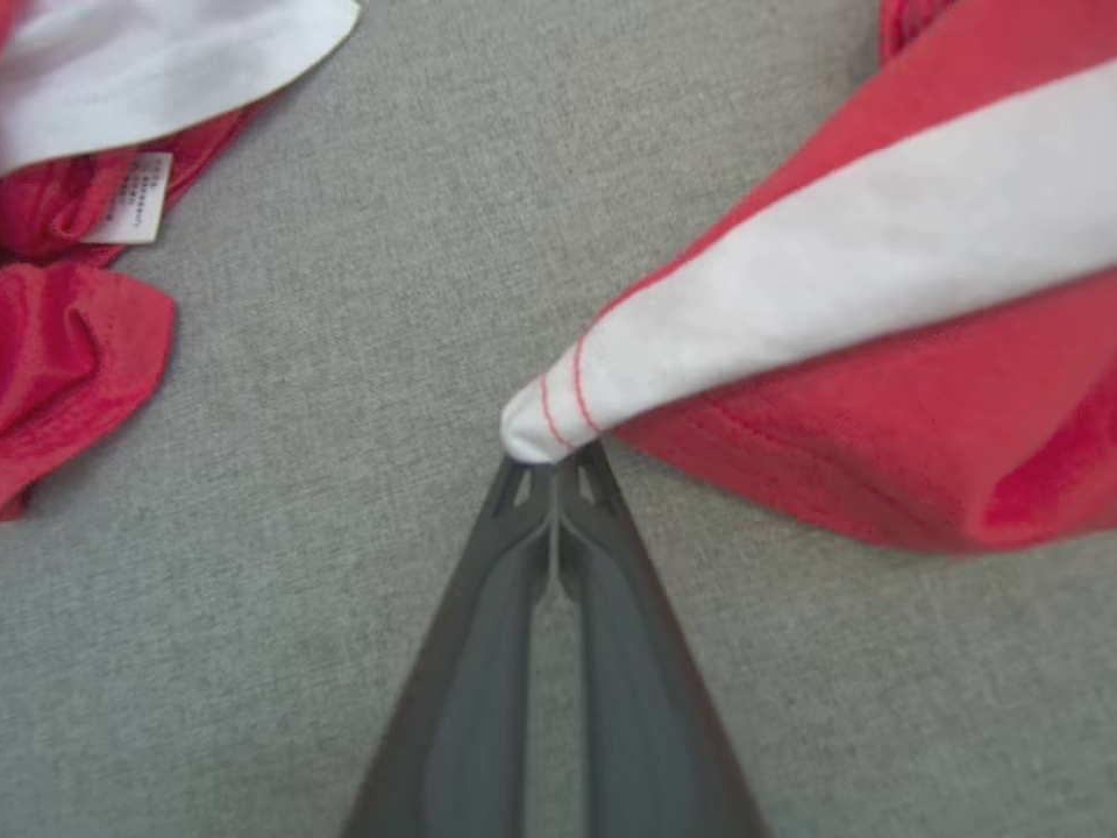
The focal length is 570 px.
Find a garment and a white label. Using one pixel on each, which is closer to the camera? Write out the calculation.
Garment: pixel (1025, 187), depth: about 6.9 cm
White label: pixel (135, 211), depth: about 14.6 cm
Depths: 6.9 < 14.6
Answer: garment
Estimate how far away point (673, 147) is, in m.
0.135
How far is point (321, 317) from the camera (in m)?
0.135
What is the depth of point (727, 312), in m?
0.078
